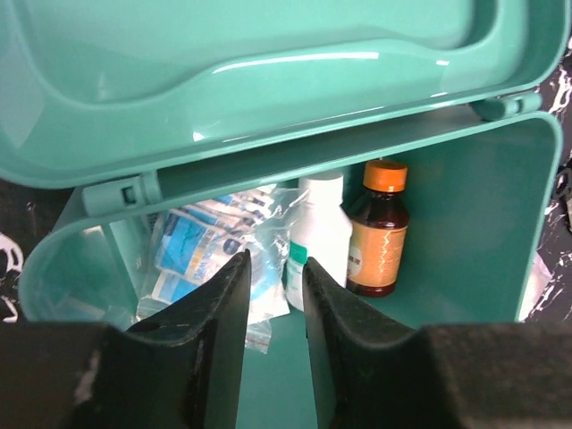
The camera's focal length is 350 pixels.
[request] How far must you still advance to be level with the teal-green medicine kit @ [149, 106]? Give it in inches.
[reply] approximately 0.5 in
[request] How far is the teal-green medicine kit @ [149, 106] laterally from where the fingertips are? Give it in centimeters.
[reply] 3.8 cm left
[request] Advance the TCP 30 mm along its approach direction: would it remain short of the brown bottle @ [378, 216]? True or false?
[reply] true
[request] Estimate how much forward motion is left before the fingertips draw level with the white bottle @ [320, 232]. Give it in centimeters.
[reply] approximately 5.8 cm
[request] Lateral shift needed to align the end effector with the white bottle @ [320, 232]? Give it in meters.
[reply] 0.028 m right
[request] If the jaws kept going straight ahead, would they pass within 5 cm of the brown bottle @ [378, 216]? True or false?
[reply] false
